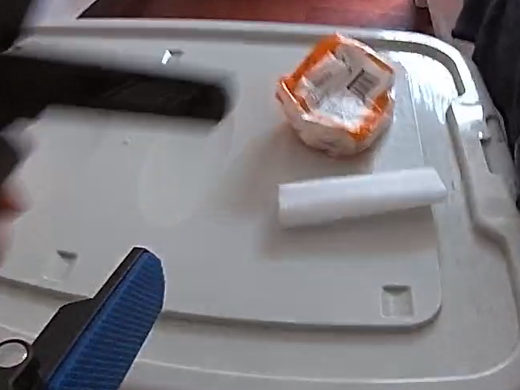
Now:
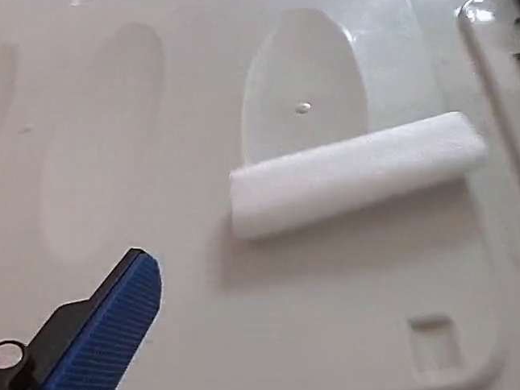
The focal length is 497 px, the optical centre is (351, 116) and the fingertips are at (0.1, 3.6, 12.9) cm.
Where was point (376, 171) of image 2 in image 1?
[374, 196]
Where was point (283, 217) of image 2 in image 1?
[312, 216]
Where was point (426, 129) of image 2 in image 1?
[410, 175]
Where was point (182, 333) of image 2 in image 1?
[234, 274]
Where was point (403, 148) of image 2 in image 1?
[393, 185]
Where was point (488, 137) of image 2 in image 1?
[452, 185]
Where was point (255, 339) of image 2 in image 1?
[283, 283]
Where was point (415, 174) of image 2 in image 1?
[399, 201]
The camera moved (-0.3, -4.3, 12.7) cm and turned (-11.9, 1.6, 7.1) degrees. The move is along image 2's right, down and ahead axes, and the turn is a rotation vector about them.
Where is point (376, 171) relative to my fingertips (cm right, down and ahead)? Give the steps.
Match in image 1: (374, 196)
Lens distortion: small
Corrected for the turn = (374, 196) rotated by (11.9, -1.6, -7.1) degrees = (363, 90)
Shift in y = 90 - 171 = -81 px
Pixels from centre = 90 - 116 = -26 px
Depth = (focal length · move down - pixels from centre · move ahead) / shift = (497 · (-4.3) - (-26) · 12.7) / (-81) = (-2137.1 - (-330.2)) / (-81) = -1806.9 / (-81) = 22.3 cm
Right of the camera = (x - centre x) · depth / focal length = (376 - 351) · 22.3 / 497 = 1.1 cm
Down from the camera = (y - centre y) · depth / focal length = (171 - 116) · 22.3 / 497 = 2.5 cm
From the fingertips = (right, down, depth) - fingertips = (1.1, 2.5, 22.3) - (0.1, 3.6, 12.9) = (1.0, -1.1, 9.4) cm
Between the fingers? no
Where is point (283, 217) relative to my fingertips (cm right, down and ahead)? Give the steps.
Match in image 1: (312, 216)
Lens distortion: small
Corrected for the turn = (312, 216) rotated by (11.9, -1.6, -7.1) degrees = (305, 117)
Shift in y = 117 - 217 = -100 px
Pixels from centre = 117 - 116 = 1 px
Depth = (focal length · move down - pixels from centre · move ahead) / shift = (497 · (-4.3) - 1 · 12.7) / (-100) = (-2137.1 - 12.7) / (-100) = -2149.8 / (-100) = 21.5 cm
Right of the camera = (x - centre x) · depth / focal length = (283 - 351) · 21.5 / 497 = -2.9 cm
Down from the camera = (y - centre y) · depth / focal length = (217 - 116) · 21.5 / 497 = 4.4 cm
From the fingertips = (right, down, depth) - fingertips = (-2.9, 4.4, 21.5) - (0.1, 3.6, 12.9) = (-3.0, 0.8, 8.6) cm
Between the fingers? no
